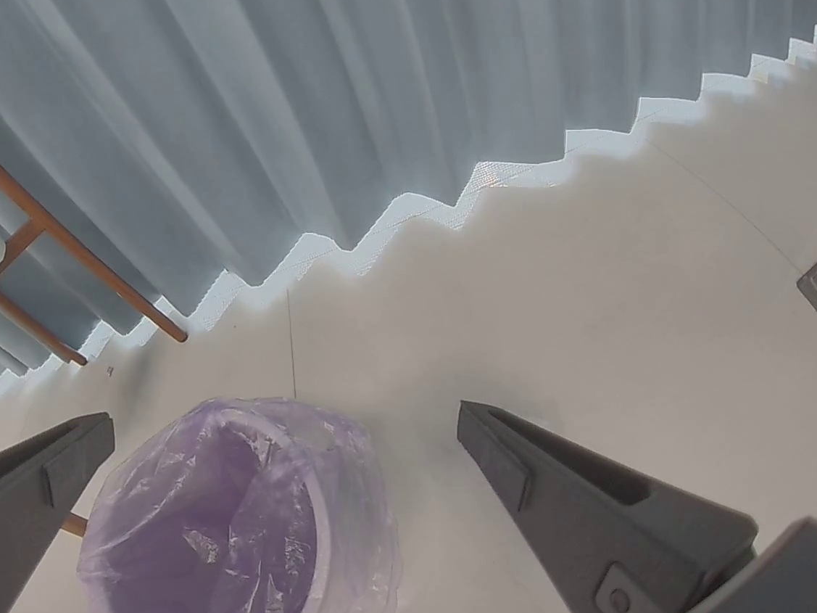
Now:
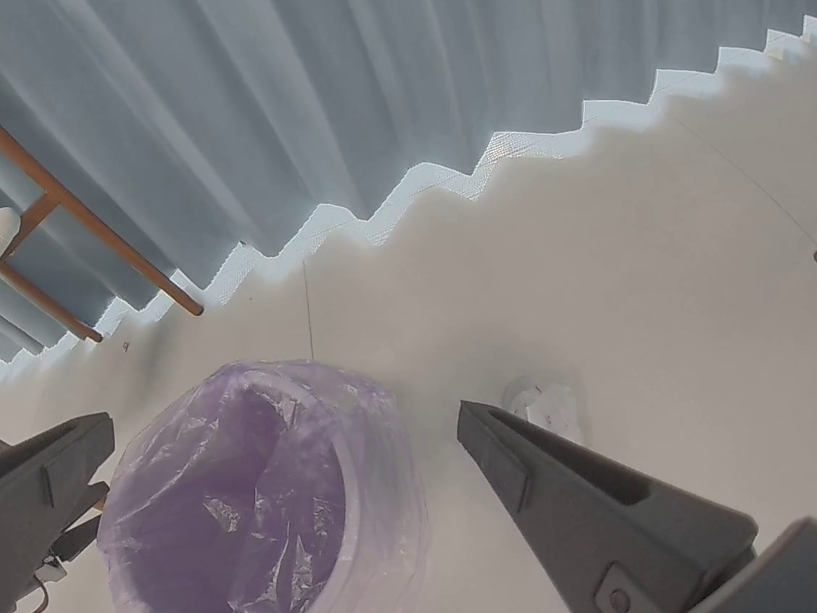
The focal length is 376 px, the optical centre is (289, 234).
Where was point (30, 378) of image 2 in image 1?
[14, 398]
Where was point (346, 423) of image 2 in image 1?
[318, 463]
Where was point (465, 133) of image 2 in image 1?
[448, 163]
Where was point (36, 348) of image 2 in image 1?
[21, 369]
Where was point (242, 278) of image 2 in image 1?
[226, 306]
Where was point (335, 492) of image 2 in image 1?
[307, 531]
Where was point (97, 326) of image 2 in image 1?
[82, 349]
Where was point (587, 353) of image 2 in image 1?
[567, 385]
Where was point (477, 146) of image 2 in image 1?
[461, 176]
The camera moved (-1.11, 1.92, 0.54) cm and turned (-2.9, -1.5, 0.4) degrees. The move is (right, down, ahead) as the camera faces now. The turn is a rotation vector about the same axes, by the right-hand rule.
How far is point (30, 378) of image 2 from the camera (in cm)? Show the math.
Same point in image 1: (14, 398)
Lens distortion: too large to triangulate
Depth ≈ 98.0 cm
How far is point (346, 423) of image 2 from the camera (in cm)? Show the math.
Same point in image 1: (318, 463)
Lens distortion: too large to triangulate
Depth ≈ 25.0 cm
